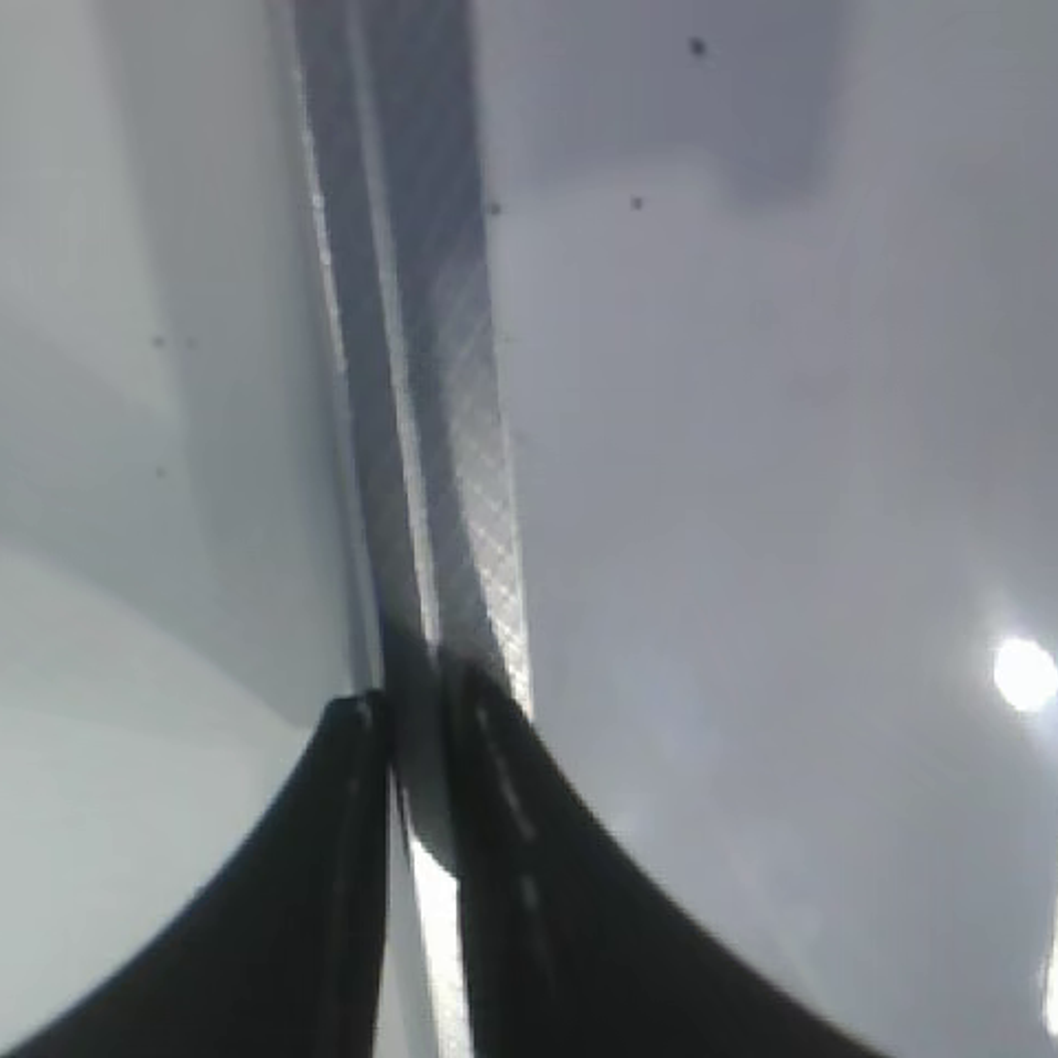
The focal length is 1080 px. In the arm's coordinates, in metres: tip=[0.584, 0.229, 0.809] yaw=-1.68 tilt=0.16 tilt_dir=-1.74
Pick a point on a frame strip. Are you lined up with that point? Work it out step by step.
Frame strip: at (415, 331)
Spot straight below the gripper: (415, 746)
Error right in the picture ~ 0.000 m
Error up in the picture ~ 0.048 m
Picture right, in the arm's axes = (cos(yaw), sin(yaw)) = (cos(-1.68), sin(-1.68)) = (-0.109, -0.994)
Picture up, in the arm's axes = (-sin(yaw), cos(yaw)) = (0.994, -0.109)
Move = error right * picture right + error up * picture up = 0.000 * (-0.109, -0.994) + 0.048 * (0.994, -0.109) = (0.048, -0.005) m
New position = tip + move = (0.584, 0.229) + (0.048, -0.005) = (0.632, 0.224) m
Distance to move = sqrt(0.048**2 + (-0.005)**2) = 0.048 m
Lined up (within 0.02 m)? 0.048 >= 0.02, so no
